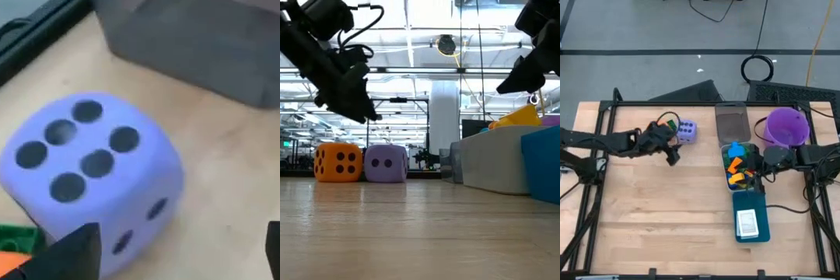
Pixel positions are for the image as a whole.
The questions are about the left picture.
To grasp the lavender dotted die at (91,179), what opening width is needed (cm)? 10.2
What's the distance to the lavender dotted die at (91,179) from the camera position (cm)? 17.6
